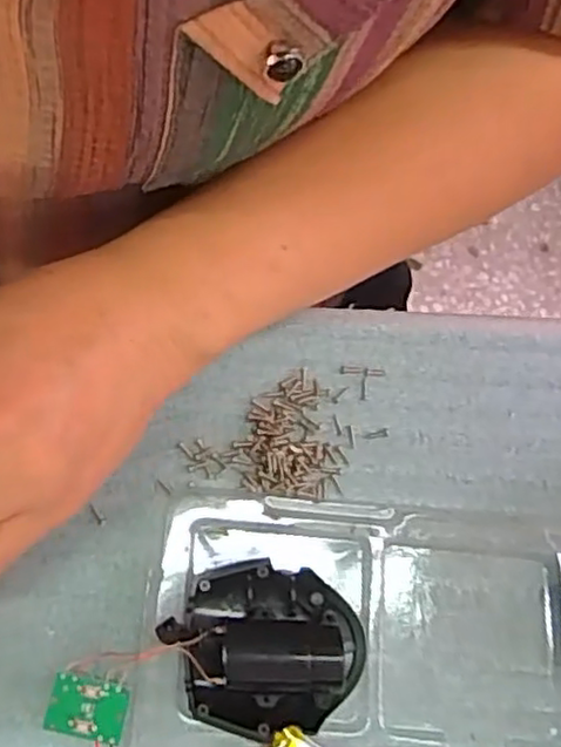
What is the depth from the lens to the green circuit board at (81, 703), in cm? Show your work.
Edges: (49, 698), (127, 716)
Real span across the line of sight: about 2.6 cm
Apparent span = sqrt((127 - 49)^2 + (716 - 698)^2) = 80 px
Focal length: about 770 px
Depth = focal length * real span / apparent span = 770 * 2.6 / 80 = 25.0 cm
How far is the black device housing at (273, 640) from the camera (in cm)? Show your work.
Edges: (156, 635), (365, 635)
Real span across the line of sight: about 7.0 cm
Apparent span = 365 - 156 = 209 px
Depth = focal length * real span / apparent span = 770 * 7.0 / 209 = 25.8 cm
